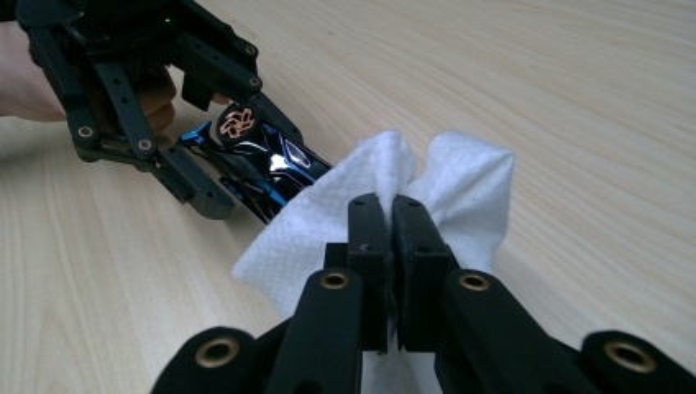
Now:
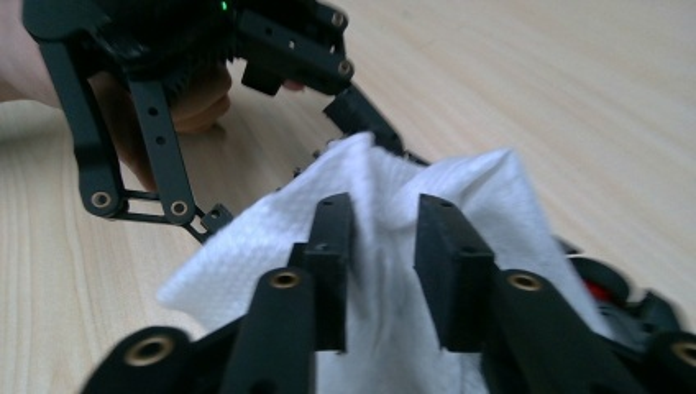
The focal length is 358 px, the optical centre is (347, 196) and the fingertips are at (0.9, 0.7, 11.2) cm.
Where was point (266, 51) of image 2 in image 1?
[196, 60]
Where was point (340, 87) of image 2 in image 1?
[252, 95]
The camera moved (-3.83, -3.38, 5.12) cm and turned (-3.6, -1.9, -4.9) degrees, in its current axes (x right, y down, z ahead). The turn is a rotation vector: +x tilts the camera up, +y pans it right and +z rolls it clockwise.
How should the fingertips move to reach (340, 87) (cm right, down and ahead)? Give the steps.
Same point in image 1: (252, 95)
Lens distortion: small
Corrected for the turn = (252, 95) rotated by (3.6, 1.9, 4.9) degrees = (273, 64)
Parallax in x = 273 − 340 = -67 px
Pixels from centre = 273 − 347 = -74 px
Depth = (focal length × move right − pixels from centre × move ahead) / parallax = (358 × (-3.83) − (-74) × 5.12) / (-67) = (-1371.14 − (-378.88)) / (-67) = -992.26 / (-67) = 14.8 cm
Right of the camera = (x − centre x) × depth / focal length = (340 − 347) × 14.8 / 358 = -0.3 cm
Down from the camera = (y − centre y) × depth / focal length = (87 − 196) × 14.8 / 358 = -4.5 cm
Offset = (right, down, depth) − fingertips = (-0.3, -4.5, 14.8) − (0.9, 0.7, 11.2) = (-1.2, -5.2, 3.6) cm
Between the fingers? no
